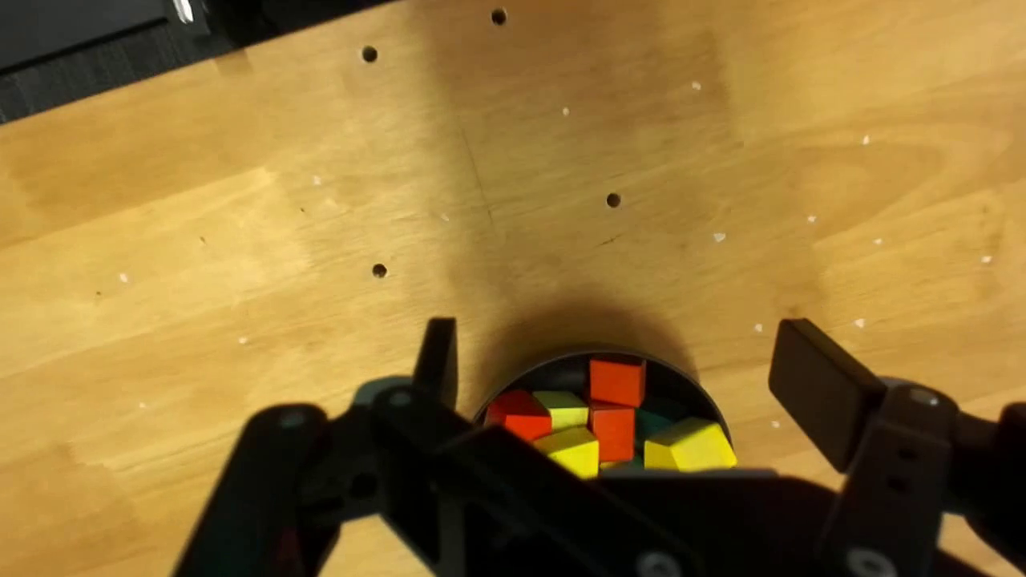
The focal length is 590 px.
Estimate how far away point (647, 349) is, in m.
0.408
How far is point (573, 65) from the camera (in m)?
0.363
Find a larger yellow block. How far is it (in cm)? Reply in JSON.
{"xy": [564, 405], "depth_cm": 38.3}
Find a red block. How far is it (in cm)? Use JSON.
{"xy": [518, 411], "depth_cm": 37.6}
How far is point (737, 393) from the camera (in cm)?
41.8
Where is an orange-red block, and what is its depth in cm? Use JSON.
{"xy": [618, 375], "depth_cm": 37.5}
